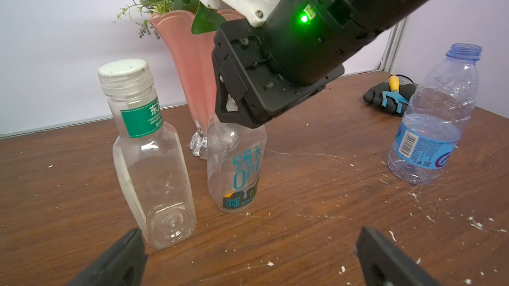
Input: If the image were flipped so that up becomes down, which side of the capped squarish bottle seen at (156,169) would the dark-labelled bottle seen at (238,169) be on, left or right?
A. left
B. right
Output: B. right
Input: When swapping the dark-labelled bottle seen at (238,169) and the capped squarish bottle seen at (156,169), which object travels toward the right of the frame: the dark-labelled bottle seen at (238,169) or the capped squarish bottle seen at (156,169)?
A. the capped squarish bottle
B. the dark-labelled bottle
Output: A. the capped squarish bottle
